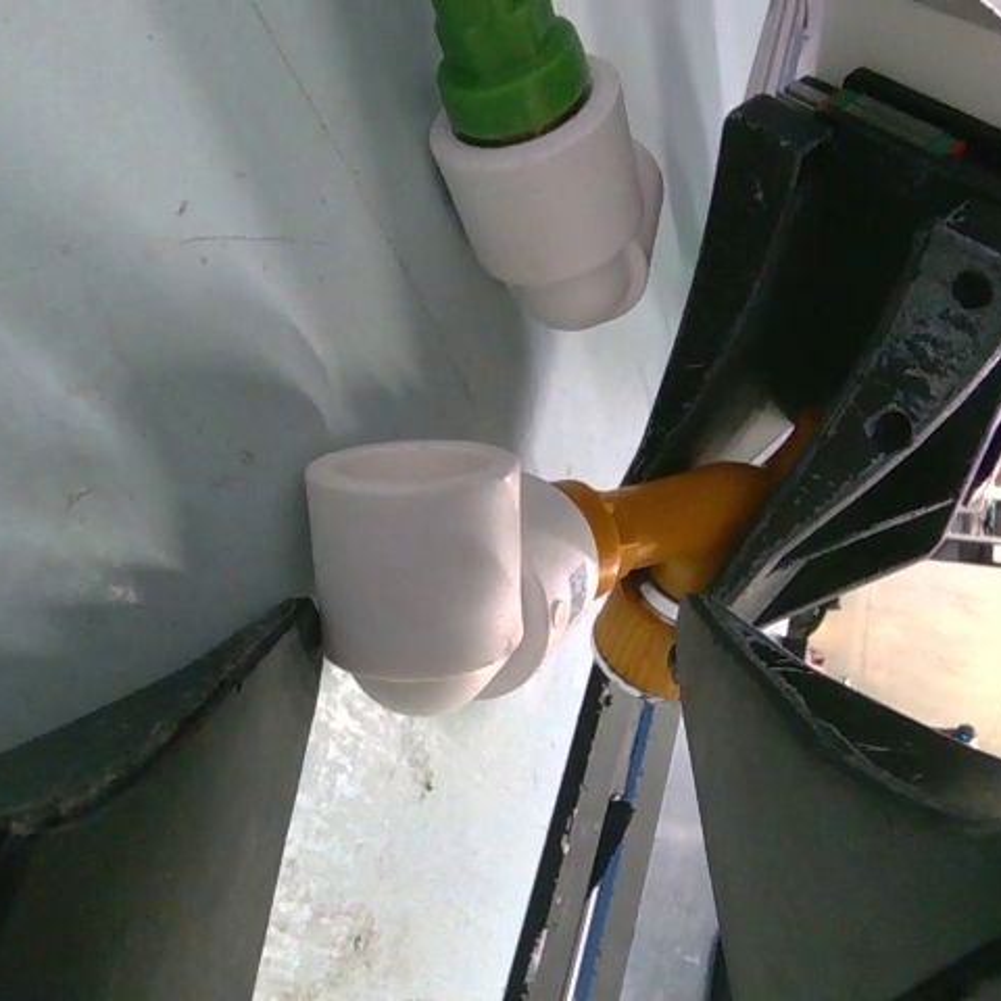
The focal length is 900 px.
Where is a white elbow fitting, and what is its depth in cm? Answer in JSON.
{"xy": [455, 589], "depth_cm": 13.3}
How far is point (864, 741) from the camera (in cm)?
8.7
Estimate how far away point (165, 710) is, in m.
0.095
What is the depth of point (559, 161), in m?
0.160
